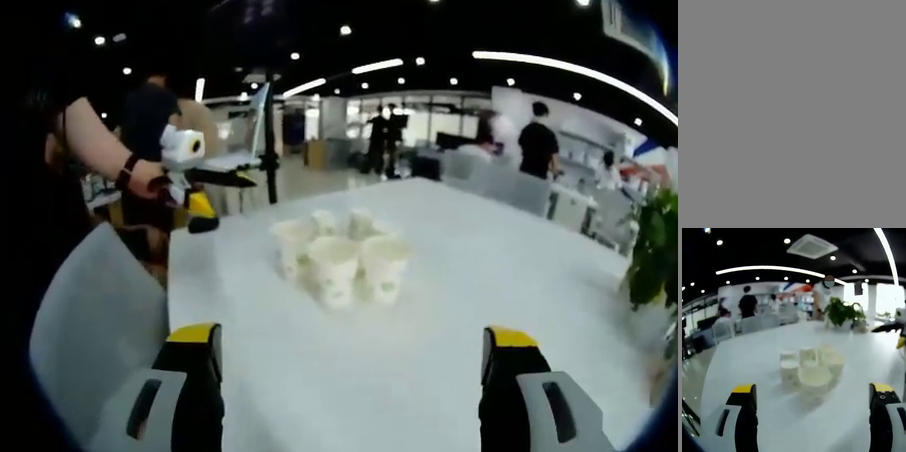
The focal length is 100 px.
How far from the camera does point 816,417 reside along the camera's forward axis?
17.9cm

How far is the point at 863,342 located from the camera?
561 mm

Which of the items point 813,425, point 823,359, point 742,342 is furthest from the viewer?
point 742,342

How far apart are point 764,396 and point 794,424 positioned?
0.129 meters

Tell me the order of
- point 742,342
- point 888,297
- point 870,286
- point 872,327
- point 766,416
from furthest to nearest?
point 870,286
point 888,297
point 872,327
point 742,342
point 766,416

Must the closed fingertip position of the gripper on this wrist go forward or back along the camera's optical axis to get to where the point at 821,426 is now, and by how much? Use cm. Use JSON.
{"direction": "forward", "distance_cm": 3.1}

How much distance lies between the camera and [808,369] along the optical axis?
0.837ft

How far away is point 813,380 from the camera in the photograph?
20.7cm

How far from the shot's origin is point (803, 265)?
342.9 centimetres

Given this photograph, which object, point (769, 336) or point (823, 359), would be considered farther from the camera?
point (769, 336)

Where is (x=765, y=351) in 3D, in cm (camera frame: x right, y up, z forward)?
(-16.4, -6.7, 55.6)

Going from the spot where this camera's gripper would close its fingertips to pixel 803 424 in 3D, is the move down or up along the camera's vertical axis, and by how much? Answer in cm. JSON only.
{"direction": "down", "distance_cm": 13.8}

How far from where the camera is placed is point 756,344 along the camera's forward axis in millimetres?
685

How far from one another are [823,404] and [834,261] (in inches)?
169.60

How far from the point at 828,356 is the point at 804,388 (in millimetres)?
137

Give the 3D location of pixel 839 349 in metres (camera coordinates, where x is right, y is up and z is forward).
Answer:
(0.255, -0.051, 0.510)

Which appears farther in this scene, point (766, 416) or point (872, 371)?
point (872, 371)

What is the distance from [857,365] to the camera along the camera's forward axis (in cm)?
34.6

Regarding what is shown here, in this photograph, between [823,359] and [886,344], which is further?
[886,344]

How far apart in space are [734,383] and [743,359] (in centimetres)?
19.5

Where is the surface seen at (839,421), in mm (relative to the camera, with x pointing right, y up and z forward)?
(94, -189, 152)

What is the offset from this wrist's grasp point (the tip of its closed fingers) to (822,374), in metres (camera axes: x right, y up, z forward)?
(0.051, -0.031, 0.102)

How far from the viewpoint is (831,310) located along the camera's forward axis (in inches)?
32.64

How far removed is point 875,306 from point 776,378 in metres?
5.477

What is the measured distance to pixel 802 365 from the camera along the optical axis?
0.362m

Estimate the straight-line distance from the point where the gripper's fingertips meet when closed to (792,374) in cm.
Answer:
13.7

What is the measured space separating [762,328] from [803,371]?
3.324 ft
